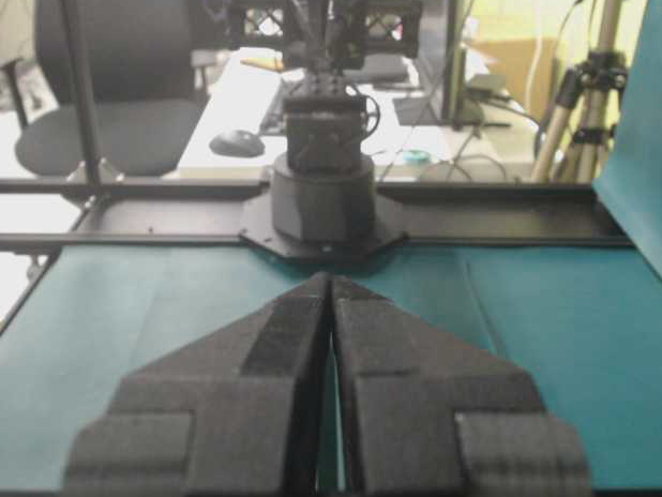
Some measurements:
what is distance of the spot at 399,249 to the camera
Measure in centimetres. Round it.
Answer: Looks like 65 centimetres.
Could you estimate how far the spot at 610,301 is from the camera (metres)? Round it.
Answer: Maybe 0.57 metres.
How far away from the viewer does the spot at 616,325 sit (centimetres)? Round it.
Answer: It's roughly 54 centimetres from the lens.
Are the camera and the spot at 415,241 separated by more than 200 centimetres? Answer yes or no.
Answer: No.
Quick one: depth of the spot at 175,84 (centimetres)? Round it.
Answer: Maybe 178 centimetres.
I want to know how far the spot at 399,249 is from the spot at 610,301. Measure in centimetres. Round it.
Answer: 19 centimetres
